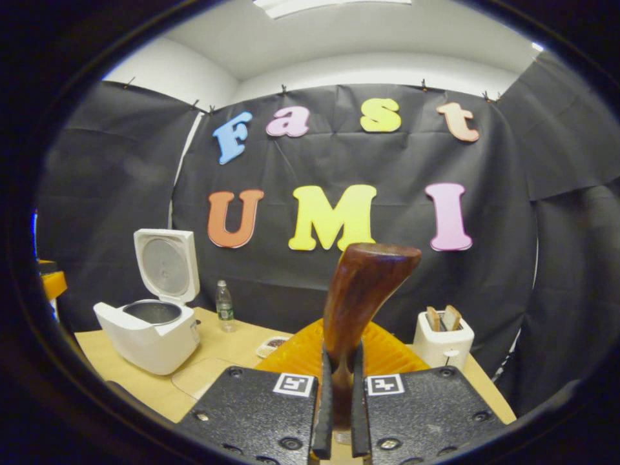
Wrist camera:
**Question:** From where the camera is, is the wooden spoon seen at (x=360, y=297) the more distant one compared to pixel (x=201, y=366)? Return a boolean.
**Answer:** False

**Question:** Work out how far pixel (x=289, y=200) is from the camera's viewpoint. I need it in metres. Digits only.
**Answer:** 0.904

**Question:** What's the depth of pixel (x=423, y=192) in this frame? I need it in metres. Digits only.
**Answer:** 0.731

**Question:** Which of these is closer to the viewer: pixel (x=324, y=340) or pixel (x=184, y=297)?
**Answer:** pixel (x=324, y=340)

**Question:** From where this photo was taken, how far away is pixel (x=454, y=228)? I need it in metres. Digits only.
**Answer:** 0.656

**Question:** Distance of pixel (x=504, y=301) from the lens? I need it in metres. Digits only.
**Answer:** 0.537

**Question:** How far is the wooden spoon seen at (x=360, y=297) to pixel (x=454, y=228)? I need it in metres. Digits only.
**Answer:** 0.789

